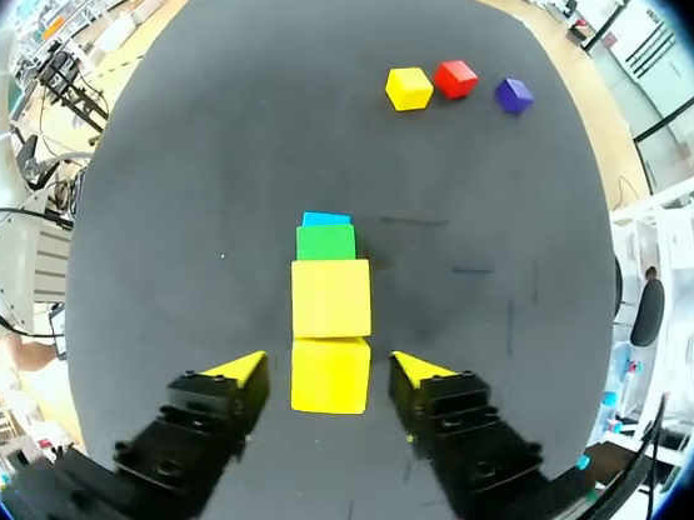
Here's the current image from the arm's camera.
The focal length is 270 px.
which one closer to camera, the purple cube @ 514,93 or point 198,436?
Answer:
Point 198,436 is closest.
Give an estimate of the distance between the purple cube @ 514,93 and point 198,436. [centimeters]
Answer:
I get 35.1 cm.
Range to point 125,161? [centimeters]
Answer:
Approximately 19.1 cm.
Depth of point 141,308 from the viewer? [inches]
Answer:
Maybe 6.9 in.
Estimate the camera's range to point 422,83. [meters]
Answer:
0.189 m, roughly.
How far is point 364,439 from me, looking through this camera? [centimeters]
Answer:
17.4 cm or so.
